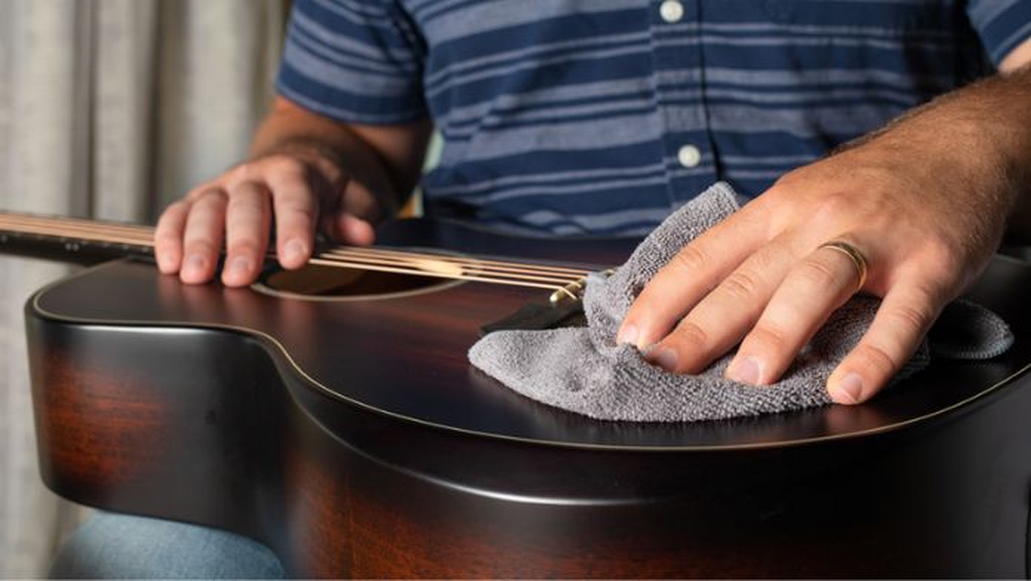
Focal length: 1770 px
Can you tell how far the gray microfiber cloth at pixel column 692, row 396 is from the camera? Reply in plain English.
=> 718 millimeters.
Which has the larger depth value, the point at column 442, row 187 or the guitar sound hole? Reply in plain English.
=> It's the point at column 442, row 187.
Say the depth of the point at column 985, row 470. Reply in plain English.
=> It's 733 millimeters away.
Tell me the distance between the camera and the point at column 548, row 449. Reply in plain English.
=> Roughly 693 millimeters.
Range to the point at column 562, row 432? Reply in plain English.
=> I'd say 707 millimeters.
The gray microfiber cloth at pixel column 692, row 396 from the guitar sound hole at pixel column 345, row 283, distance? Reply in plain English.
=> 300 millimeters
